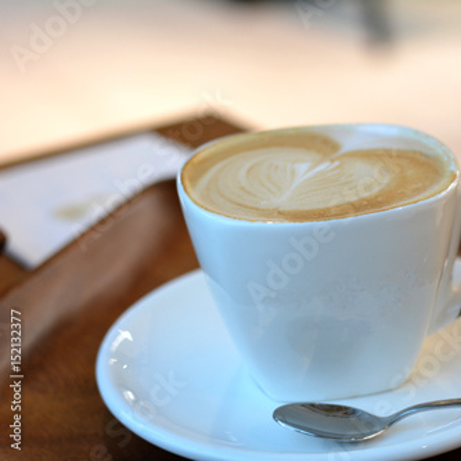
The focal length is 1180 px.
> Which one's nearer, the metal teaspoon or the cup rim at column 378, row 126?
the metal teaspoon
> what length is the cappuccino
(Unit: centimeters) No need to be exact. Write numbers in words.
nine centimetres
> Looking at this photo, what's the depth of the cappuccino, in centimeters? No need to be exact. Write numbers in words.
thirty-seven centimetres
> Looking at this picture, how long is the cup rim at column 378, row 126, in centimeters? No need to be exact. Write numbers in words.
nine centimetres
